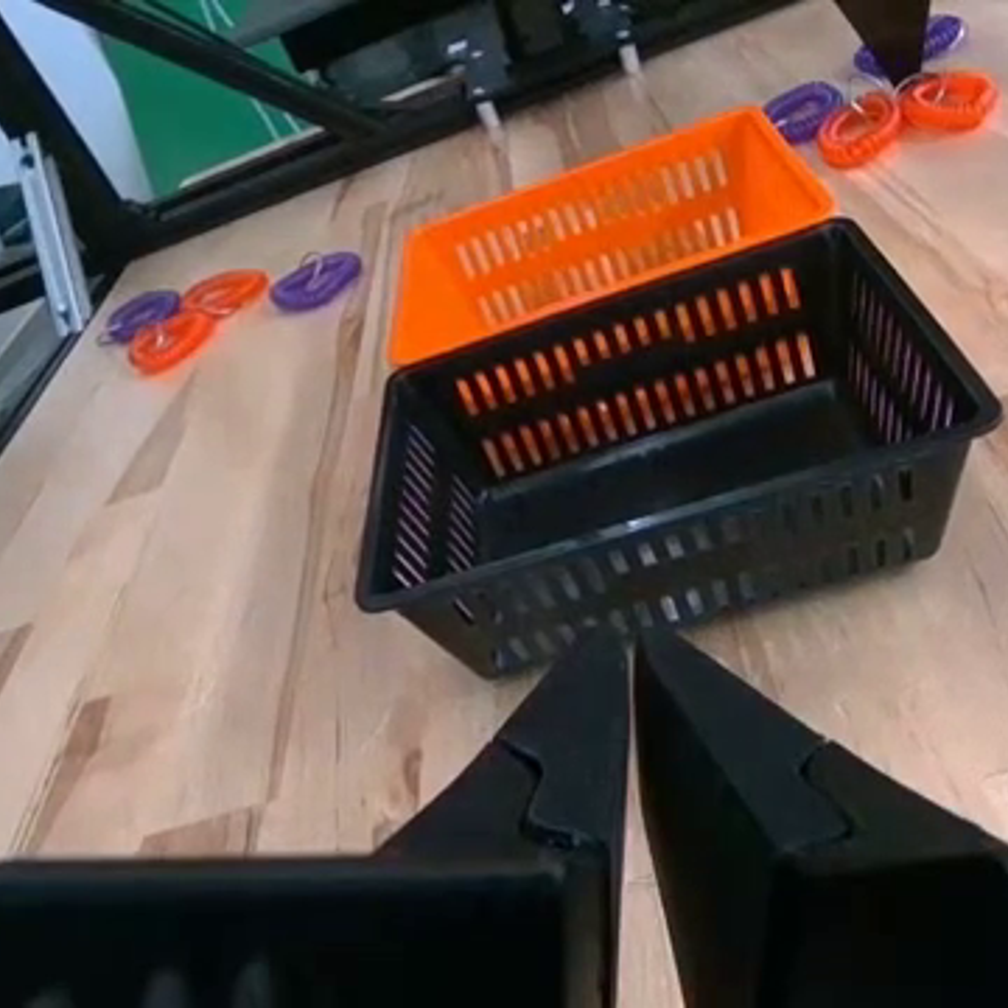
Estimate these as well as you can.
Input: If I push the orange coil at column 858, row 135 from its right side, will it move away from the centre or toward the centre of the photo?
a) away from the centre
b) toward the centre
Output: b
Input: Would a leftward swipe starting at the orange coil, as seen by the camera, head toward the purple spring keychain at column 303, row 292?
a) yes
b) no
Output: a
